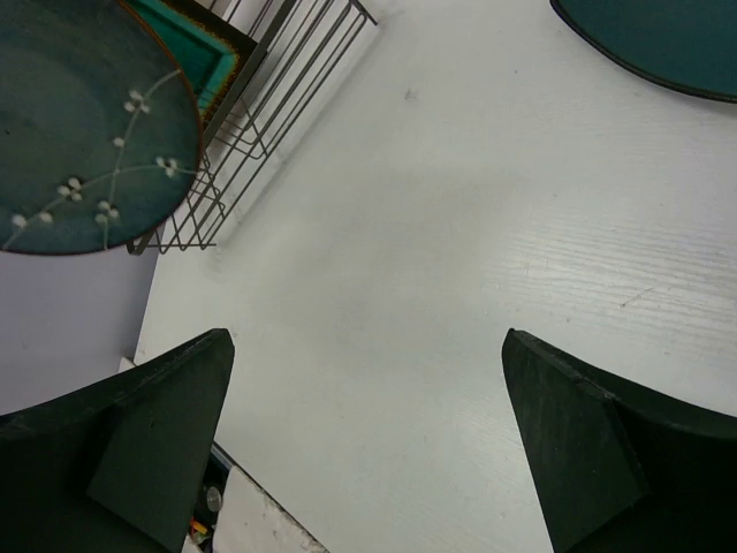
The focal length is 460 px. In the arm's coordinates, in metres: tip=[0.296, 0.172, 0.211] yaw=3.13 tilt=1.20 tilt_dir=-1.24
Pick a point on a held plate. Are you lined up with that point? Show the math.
Held plate: at (81, 128)
Spot straight below the gripper: (575, 356)
Gap right in the image ~ -0.206 m
Gap up in the image ~ 0.142 m
Image right, in the arm's axes = (cos(yaw), sin(yaw)) = (cos(3.13), sin(3.13)) = (-1.000, 0.012)
Image up, in the arm's axes = (-sin(yaw), cos(yaw)) = (-0.012, -1.000)
Move = gap right * image right + gap up * image up = -0.206 * (-1.000, 0.012) + 0.142 * (-0.012, -1.000) = (0.204, -0.144) m
Goal = tip + move = (0.296, 0.172) + (0.204, -0.144) = (0.500, 0.028) m
Distance to move = sqrt(0.204**2 + (-0.144)**2) = 0.250 m
Lined up (within 0.02 m)? 0.250 >= 0.02, so no
